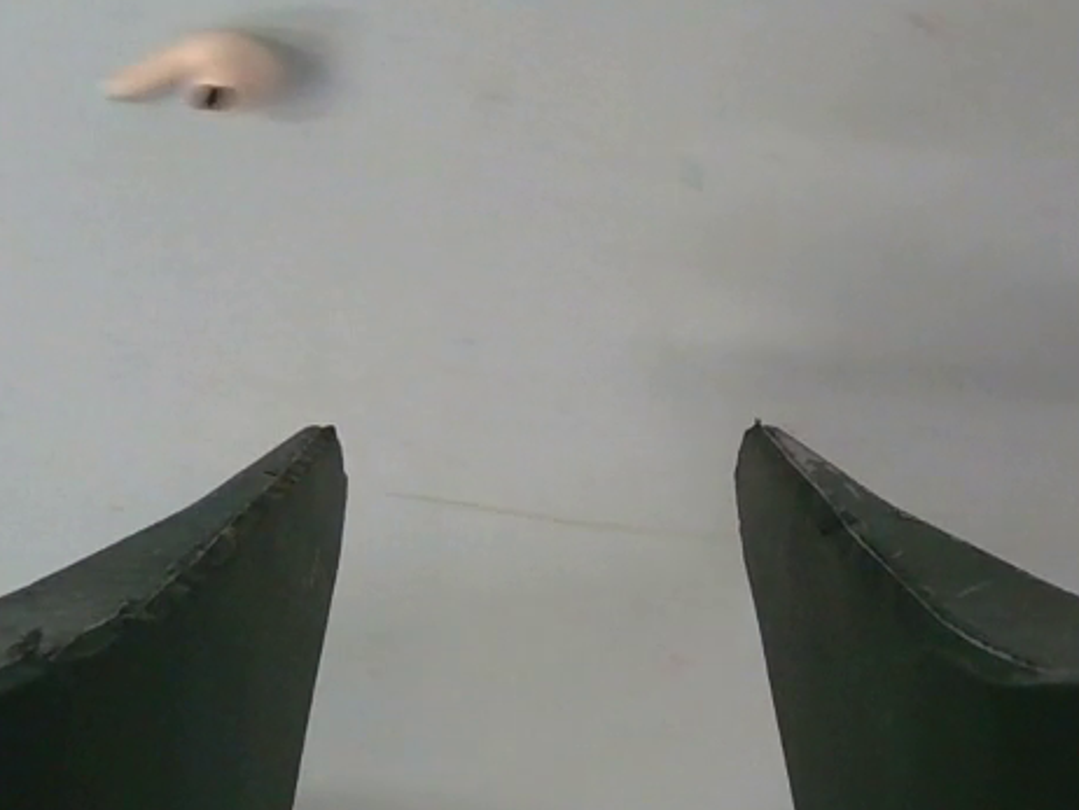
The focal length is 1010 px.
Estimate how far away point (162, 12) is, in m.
0.19
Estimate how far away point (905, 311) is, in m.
0.24
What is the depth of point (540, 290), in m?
0.22
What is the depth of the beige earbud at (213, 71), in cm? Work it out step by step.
True span ≈ 3.1 cm
Opposite edges: (122, 71), (283, 71)
Apparent span = 283 - 122 = 161 px
Depth = focal length * true span / apparent span = 1010 * 3.1 / 161 = 19.4 cm
